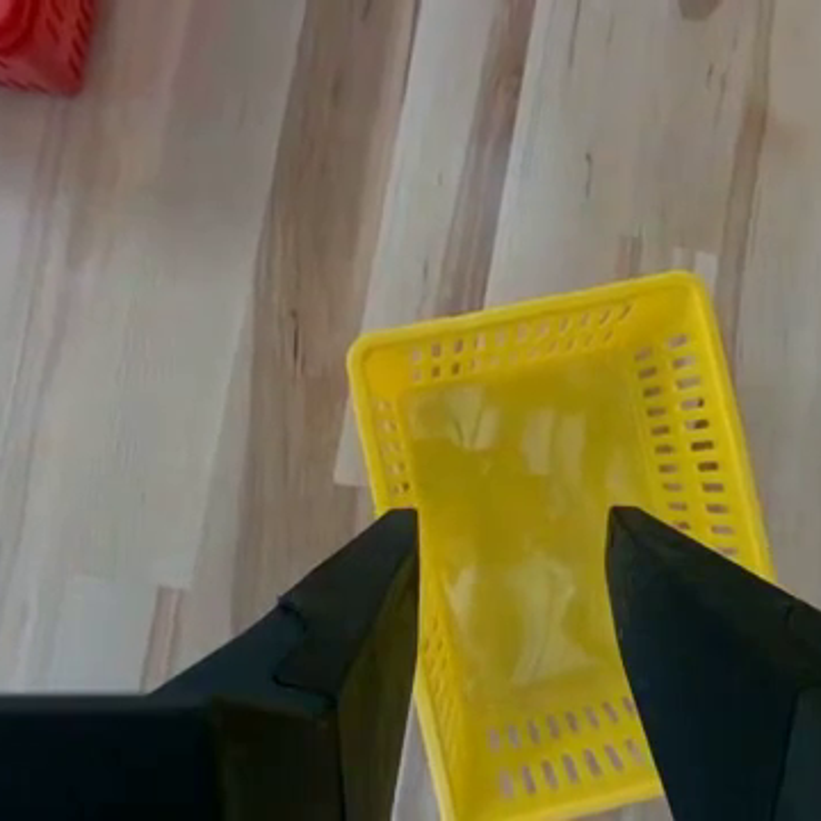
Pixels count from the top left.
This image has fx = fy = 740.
Q: By how much, and which way, is the red basket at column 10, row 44 off to the side of the gripper?
A. left by 5.6 inches
B. right by 5.6 inches
A: A
